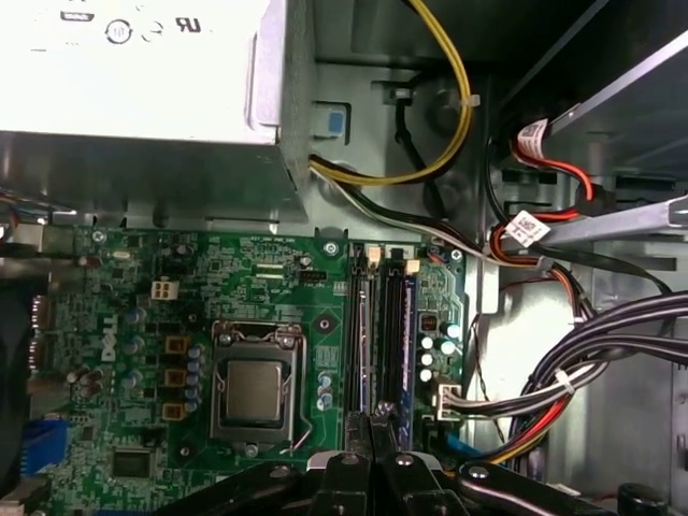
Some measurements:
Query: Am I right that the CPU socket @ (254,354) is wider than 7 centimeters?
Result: No
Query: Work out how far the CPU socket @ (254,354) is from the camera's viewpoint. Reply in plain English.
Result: Measured from the camera, the CPU socket @ (254,354) is 24 centimeters away.
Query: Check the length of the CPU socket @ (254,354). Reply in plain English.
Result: The longest measurement of the CPU socket @ (254,354) is around 7 centimeters.
